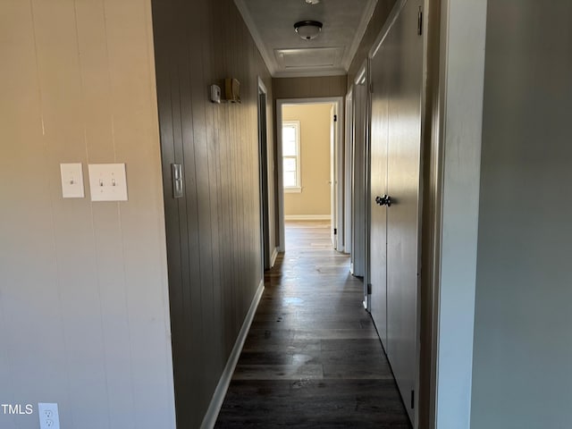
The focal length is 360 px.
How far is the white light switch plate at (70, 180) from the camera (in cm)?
123.8
